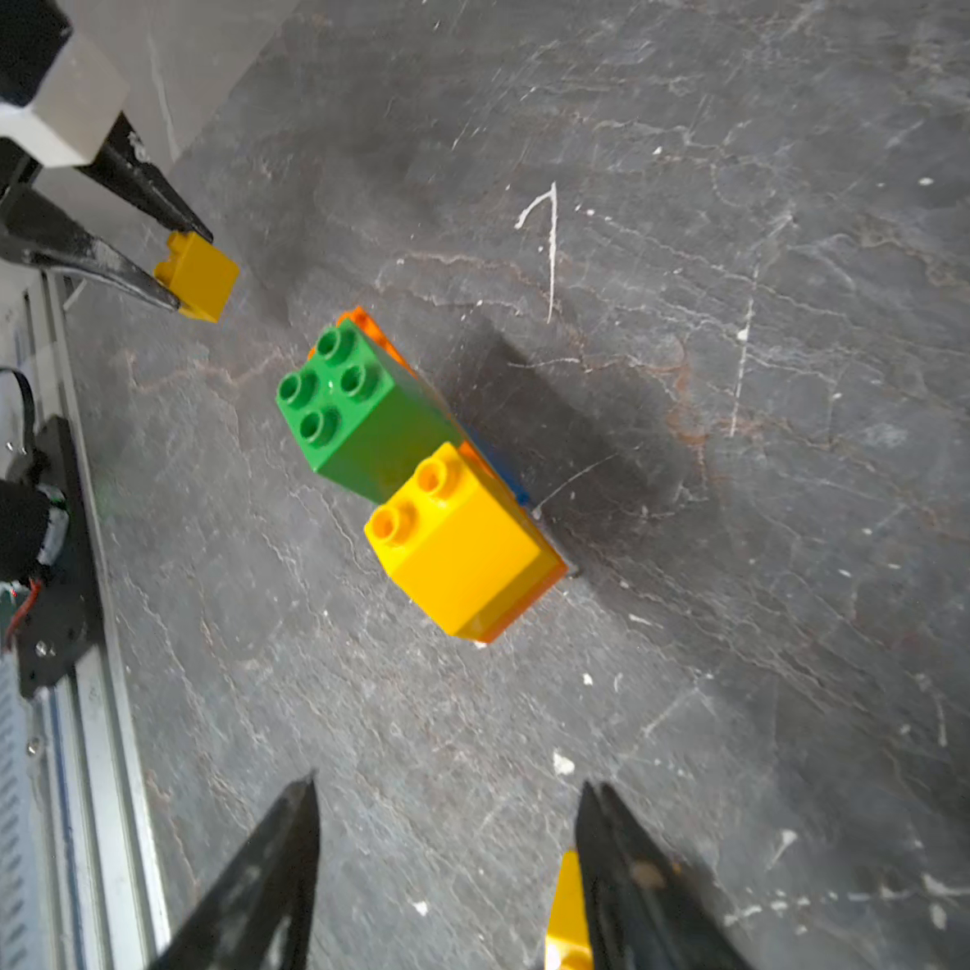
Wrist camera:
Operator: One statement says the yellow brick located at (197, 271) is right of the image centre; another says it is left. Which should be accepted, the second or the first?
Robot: The second
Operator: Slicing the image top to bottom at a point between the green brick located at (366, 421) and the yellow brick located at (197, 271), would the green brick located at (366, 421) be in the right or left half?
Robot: Right
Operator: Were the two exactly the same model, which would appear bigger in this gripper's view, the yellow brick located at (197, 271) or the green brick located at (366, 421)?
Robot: The green brick
